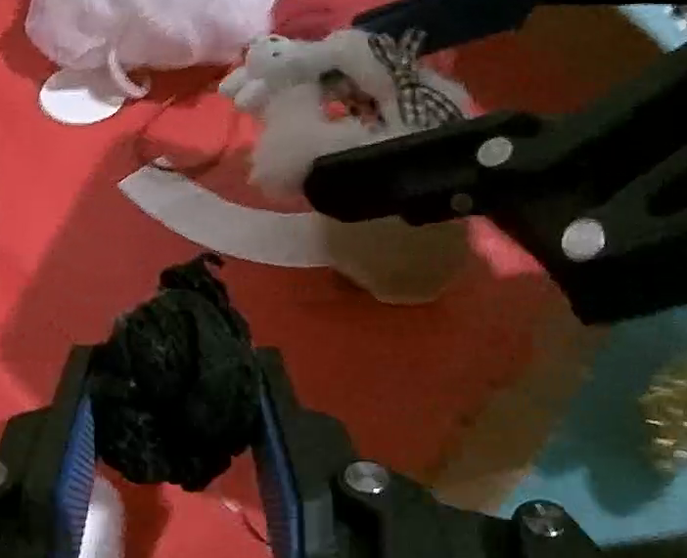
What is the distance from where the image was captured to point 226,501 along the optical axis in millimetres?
155

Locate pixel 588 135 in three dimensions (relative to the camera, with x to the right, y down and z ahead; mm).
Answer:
(43, -22, 94)

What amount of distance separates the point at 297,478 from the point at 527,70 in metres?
0.213

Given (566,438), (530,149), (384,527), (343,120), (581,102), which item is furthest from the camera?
(581,102)

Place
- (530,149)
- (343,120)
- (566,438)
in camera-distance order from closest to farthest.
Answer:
1. (530,149)
2. (343,120)
3. (566,438)

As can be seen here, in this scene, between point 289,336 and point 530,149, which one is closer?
point 530,149

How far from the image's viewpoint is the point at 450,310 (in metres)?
0.202

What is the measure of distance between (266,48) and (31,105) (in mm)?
103

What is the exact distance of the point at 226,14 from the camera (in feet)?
0.610

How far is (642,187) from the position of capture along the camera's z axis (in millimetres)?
89

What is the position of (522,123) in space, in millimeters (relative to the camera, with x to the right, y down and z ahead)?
(35, -27, 107)

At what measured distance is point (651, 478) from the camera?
0.673ft

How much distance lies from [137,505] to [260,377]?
2.74 inches

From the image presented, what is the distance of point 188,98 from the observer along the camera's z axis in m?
0.210

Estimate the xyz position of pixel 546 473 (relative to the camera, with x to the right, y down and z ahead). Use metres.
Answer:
(0.073, 0.067, 0.194)

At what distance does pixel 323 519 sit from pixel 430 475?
0.096 meters

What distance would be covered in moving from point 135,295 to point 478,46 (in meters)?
0.178

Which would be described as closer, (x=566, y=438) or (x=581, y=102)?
(x=566, y=438)

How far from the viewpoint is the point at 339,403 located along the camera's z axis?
17.7 cm

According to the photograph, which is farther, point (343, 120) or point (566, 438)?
point (566, 438)

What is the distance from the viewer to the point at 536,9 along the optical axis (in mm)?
221

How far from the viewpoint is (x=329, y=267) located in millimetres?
196

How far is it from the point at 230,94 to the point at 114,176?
0.064 metres
